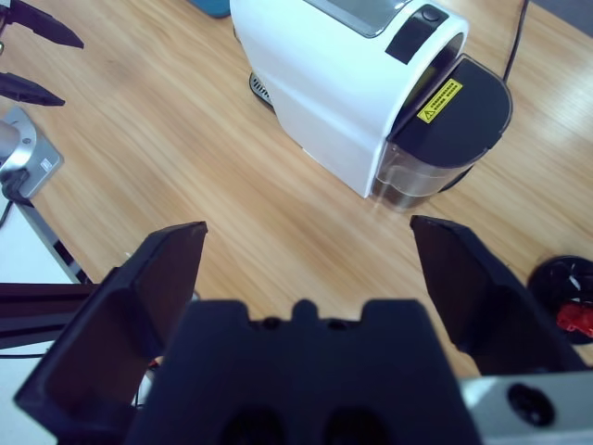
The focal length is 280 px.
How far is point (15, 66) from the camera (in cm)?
54.4
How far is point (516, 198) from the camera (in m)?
0.370
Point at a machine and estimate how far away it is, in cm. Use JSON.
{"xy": [343, 83], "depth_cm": 22.5}
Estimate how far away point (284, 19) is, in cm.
22.5
